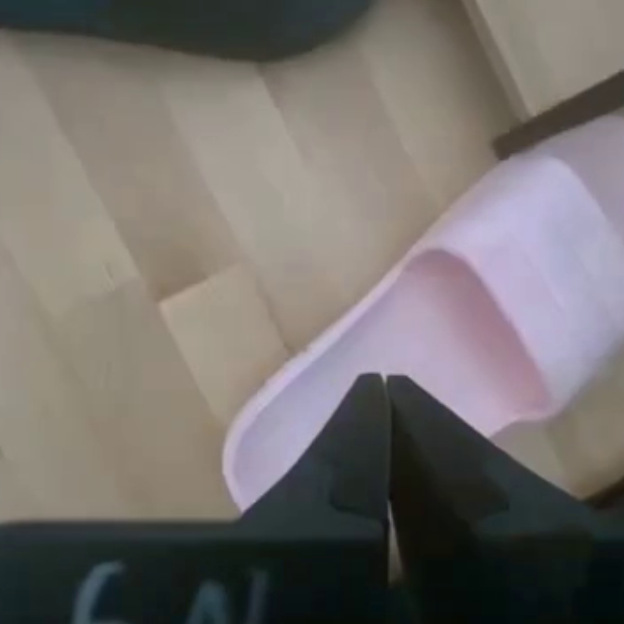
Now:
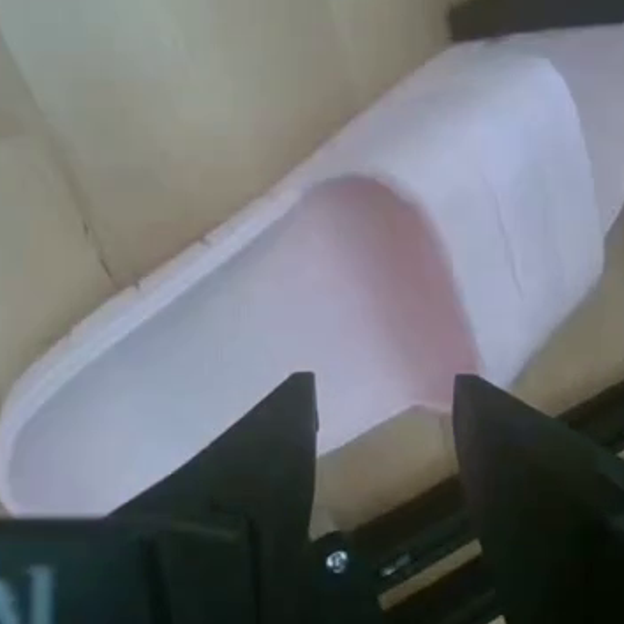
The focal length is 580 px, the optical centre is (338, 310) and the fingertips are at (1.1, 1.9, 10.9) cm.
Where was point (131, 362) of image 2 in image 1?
[302, 400]
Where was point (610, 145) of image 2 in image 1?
out of view
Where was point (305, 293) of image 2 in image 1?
[414, 341]
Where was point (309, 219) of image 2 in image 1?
[410, 289]
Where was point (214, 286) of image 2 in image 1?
[351, 344]
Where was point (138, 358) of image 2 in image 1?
[306, 397]
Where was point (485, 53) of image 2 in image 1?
[514, 162]
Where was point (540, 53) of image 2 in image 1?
[548, 154]
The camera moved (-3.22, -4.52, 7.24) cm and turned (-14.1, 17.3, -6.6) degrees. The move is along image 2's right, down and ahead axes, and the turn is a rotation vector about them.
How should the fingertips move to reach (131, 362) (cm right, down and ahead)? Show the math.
In image 1: (302, 400)
Lens distortion: small
Without the rotation = (302, 400) rotated by (14.1, -17.3, 6.6) degrees = (115, 241)
Shift in y = 241 - 362 = -121 px
Pixels from centre = 241 - 310 = -69 px
Depth = (focal length · move down - pixels from centre · move ahead) / shift = (580 · (-4.52) - (-69) · 7.24) / (-121) = (-2621.6 - (-499.56)) / (-121) = -2122.04 / (-121) = 17.5 cm
Right of the camera = (x - centre x) · depth / focal length = (131 - 338) · 17.5 / 580 = -6.2 cm
Down from the camera = (y - centre y) · depth / focal length = (362 - 310) · 17.5 / 580 = 1.6 cm
Offset = (right, down, depth) - fingertips = (-6.2, 1.6, 17.5) - (1.1, 1.9, 10.9) = (-7.3, -0.3, 6.6) cm
Between the fingers? no
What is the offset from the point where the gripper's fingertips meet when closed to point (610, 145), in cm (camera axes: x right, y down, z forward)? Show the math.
In image 1: out of view, so can't triangulate
Depth ≈ 20.0 cm
Right of the camera ≈ 9.5 cm
Down from the camera ≈ -5.8 cm
Offset = (right, down, depth) - fingertips = (9.5, -5.8, 20.0) - (1.1, 1.9, 10.9) = (8.4, -7.7, 9.1) cm
Between the fingers? no
